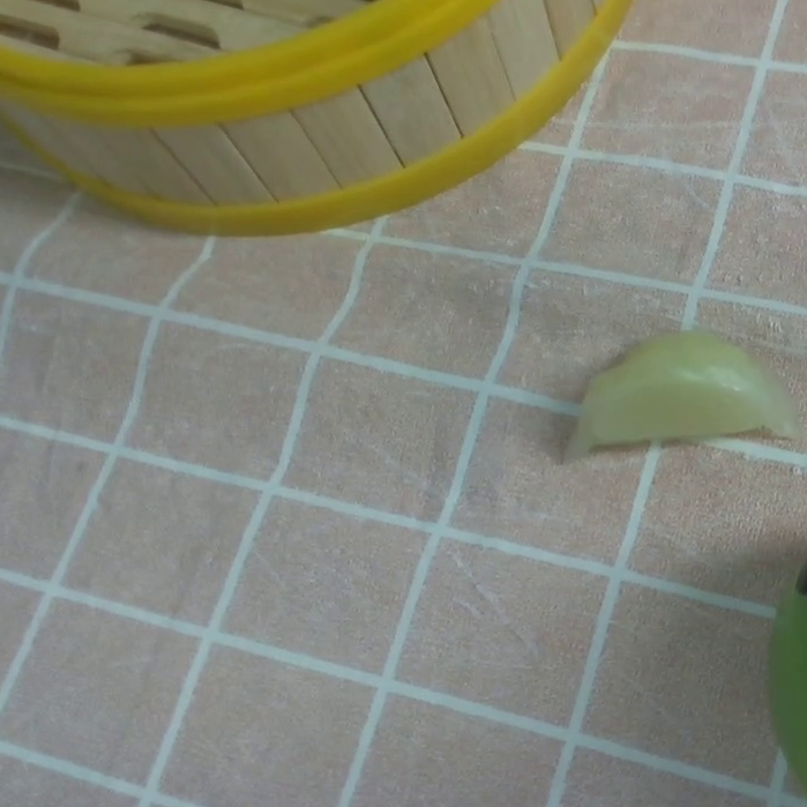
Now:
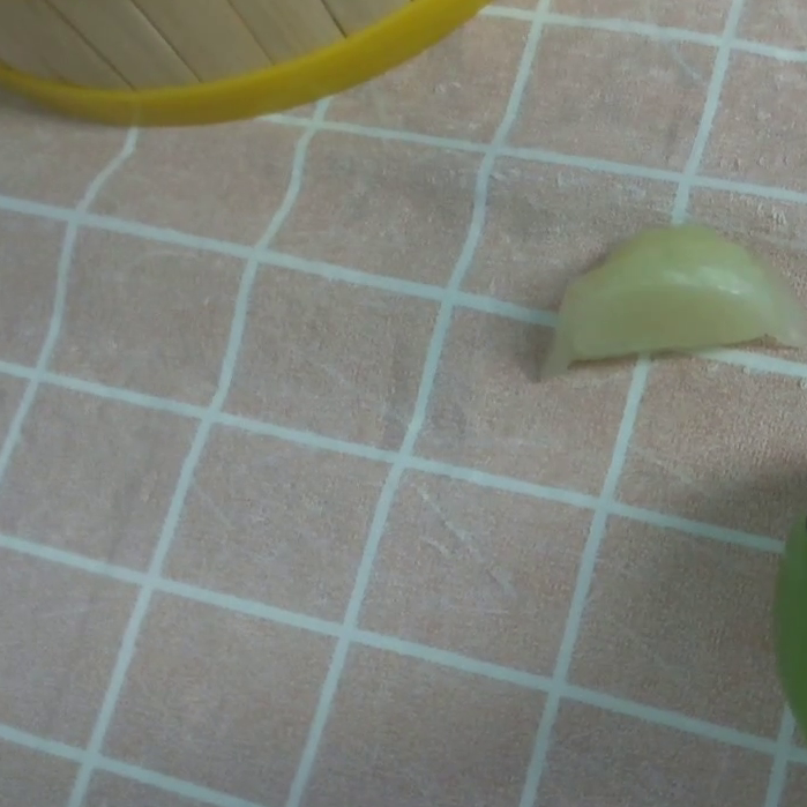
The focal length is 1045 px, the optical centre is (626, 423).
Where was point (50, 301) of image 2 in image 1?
[131, 385]
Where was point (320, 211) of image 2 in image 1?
[374, 312]
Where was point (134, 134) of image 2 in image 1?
[211, 242]
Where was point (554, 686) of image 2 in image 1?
[570, 735]
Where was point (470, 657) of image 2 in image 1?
[495, 708]
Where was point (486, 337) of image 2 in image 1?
[517, 424]
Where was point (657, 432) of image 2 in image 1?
[666, 510]
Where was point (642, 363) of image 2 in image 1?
[654, 449]
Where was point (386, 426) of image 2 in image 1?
[426, 500]
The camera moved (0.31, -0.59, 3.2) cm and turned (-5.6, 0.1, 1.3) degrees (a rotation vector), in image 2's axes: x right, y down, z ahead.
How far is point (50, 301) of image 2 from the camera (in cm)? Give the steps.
In image 1: (131, 385)
Lens distortion: small
With the camera's turn undone = (131, 385) rotated by (5.6, -0.1, -1.3) degrees = (123, 293)
Disparity in x = 123 - 50 = 73 px
Pixels from centre = 123 - 626 = -503 px
Depth = (focal length * move right - pixels from centre * move ahead) / disparity = (1045 * 0.31 - (-503) * 3.2) / 73 = (323.95 - (-1609.6)) / 73 = 1933.55 / 73 = 26.5 cm
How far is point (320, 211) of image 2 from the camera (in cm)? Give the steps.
In image 1: (374, 312)
Lens distortion: small
With the camera's turn undone = (374, 312) rotated by (5.6, -0.1, -1.3) degrees = (365, 213)
Disparity in x = 365 - 320 = 45 px
Pixels from centre = 365 - 626 = -261 px
Depth = (focal length * move right - pixels from centre * move ahead) / disparity = (1045 * 0.31 - (-261) * 3.2) / 45 = (323.95 - (-835.2)) / 45 = 1159.15 / 45 = 25.8 cm
